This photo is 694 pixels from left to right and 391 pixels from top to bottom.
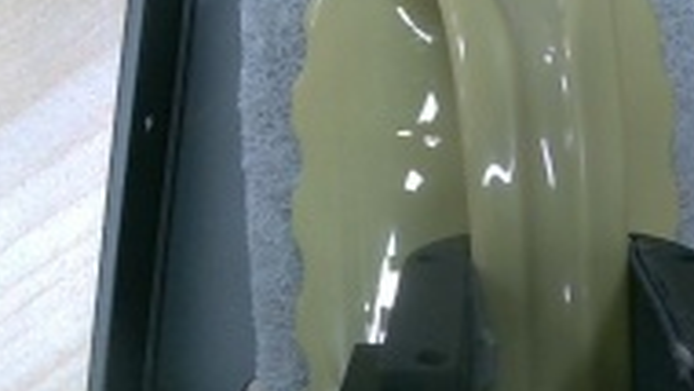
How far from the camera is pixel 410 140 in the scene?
0.11m

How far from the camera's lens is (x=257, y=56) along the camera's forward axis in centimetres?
13.2

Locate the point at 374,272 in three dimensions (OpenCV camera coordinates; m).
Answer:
(0.004, 0.011, 0.113)

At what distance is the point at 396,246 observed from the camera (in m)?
0.11

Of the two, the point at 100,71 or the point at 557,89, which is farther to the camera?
the point at 100,71

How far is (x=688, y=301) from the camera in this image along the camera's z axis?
8.1cm

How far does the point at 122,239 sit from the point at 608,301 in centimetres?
10.0

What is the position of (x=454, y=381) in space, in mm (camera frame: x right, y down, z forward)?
(10, 18, 73)

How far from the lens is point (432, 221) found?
10.9cm

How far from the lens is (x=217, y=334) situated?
0.621ft

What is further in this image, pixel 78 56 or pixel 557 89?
pixel 78 56

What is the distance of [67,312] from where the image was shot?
193 mm

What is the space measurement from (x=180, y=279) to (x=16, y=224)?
0.04 metres

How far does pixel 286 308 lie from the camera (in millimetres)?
126

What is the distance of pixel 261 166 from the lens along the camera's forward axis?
0.13 meters

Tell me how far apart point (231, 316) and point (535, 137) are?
4.46 inches

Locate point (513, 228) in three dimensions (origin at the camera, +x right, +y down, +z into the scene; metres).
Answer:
(0.020, 0.004, 0.093)

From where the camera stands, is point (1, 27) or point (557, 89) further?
point (1, 27)

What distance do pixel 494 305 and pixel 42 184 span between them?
13.1 cm

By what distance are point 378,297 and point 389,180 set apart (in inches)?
0.66

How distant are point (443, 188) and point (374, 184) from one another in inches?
0.40
